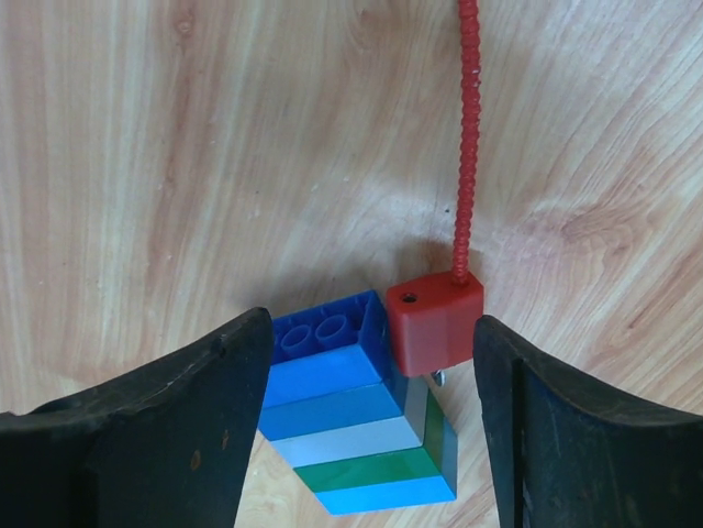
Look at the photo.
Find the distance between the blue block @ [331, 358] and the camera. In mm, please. The depth is 166 mm.
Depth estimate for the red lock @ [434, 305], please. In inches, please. The camera is 6.3 in from the red lock @ [434, 305].
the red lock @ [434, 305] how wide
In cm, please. Approximately 3.2 cm.
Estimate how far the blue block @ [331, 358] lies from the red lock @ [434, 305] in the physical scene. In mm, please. Around 41 mm.
